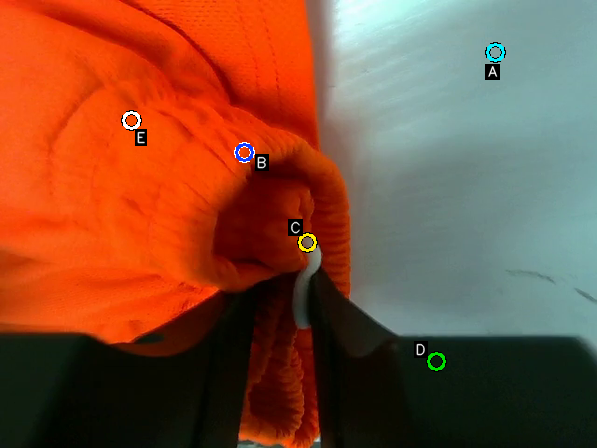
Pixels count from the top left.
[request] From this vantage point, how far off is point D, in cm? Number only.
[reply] 3.3
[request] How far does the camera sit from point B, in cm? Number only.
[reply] 10.1
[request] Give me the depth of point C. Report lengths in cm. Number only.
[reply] 12.2
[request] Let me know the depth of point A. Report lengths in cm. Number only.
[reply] 9.6
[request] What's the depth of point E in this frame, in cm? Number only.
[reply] 11.8
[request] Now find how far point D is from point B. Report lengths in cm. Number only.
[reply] 8.0
